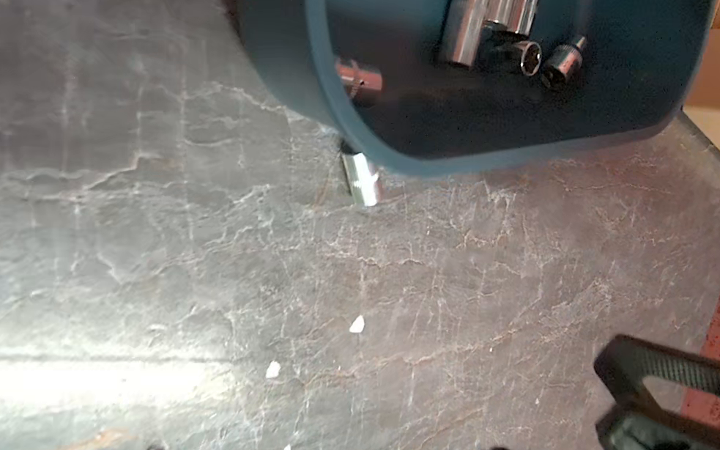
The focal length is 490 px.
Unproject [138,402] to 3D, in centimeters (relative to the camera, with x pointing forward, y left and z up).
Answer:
(18.2, 8.3, -6.2)

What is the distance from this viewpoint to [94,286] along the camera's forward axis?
161 mm

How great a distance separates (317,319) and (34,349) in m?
0.114

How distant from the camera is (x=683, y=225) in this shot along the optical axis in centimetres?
51.4

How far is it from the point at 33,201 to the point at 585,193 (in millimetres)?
344

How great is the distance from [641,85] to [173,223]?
0.250 meters

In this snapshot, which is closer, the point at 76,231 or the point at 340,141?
the point at 76,231

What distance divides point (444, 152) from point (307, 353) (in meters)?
0.117

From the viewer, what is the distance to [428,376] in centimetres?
29.9

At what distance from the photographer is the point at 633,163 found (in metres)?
0.405

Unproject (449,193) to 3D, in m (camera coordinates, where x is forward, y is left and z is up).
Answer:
(0.268, -0.046, 0.017)

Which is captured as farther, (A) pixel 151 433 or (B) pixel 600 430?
(A) pixel 151 433

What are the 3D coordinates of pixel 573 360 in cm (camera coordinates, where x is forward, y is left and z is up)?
(42.6, -17.2, -10.3)

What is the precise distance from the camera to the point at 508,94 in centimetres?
26.8

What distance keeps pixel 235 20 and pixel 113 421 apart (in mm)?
142

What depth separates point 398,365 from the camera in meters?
0.278

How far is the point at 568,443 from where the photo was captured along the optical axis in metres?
0.465

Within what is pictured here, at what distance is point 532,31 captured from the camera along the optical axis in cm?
27.2

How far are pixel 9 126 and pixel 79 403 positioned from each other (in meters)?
0.091

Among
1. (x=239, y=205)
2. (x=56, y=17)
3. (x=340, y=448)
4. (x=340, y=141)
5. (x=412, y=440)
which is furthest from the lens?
(x=412, y=440)

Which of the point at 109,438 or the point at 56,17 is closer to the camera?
the point at 56,17

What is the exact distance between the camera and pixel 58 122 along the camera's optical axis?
14.1 centimetres

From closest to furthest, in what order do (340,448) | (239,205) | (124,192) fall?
(124,192) → (239,205) → (340,448)
